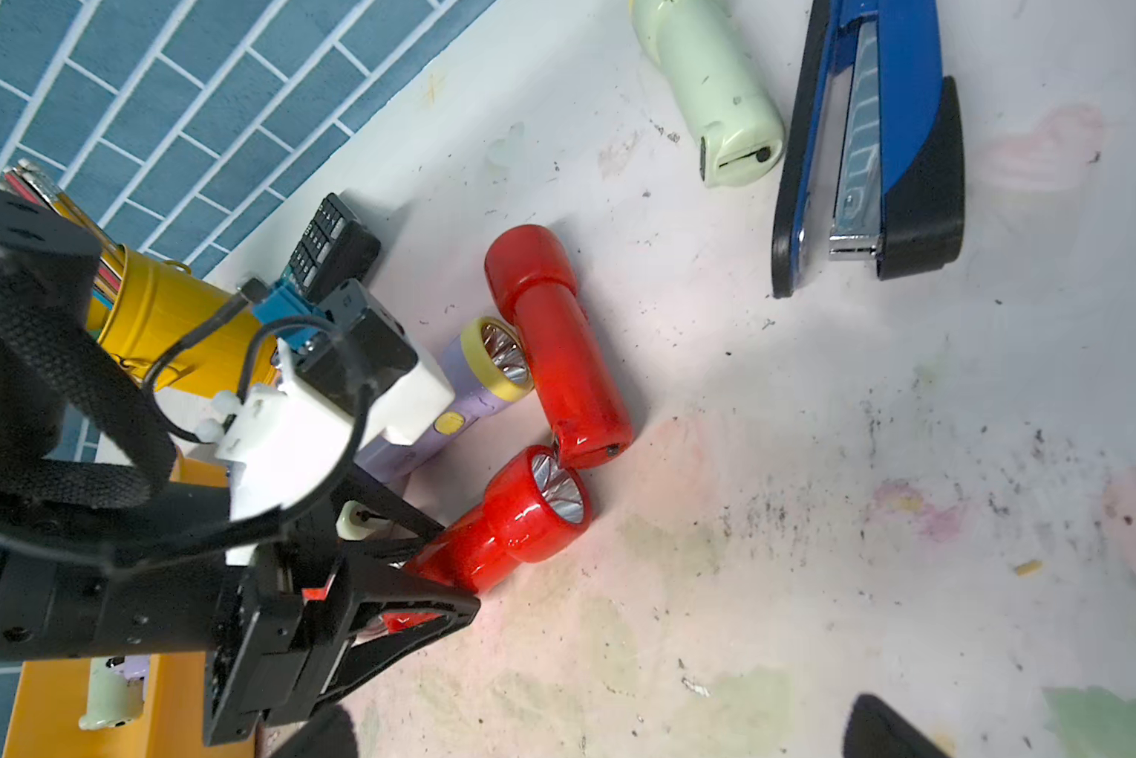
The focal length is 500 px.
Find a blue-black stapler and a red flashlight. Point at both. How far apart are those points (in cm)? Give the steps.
Blue-black stapler: at (899, 206), depth ≈ 17.5 cm
Red flashlight: at (532, 280), depth ≈ 25.5 cm
Gap in the image plane ≈ 13.7 cm
Depth gap = 25.5 - 17.5 = 8.0 cm
Distance = √(gap in the image plane² + depth gap²) = √(13.7² + 8.0²) = 15.9 cm
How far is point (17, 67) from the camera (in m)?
0.428
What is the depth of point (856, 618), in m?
0.180
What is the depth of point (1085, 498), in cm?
15.6
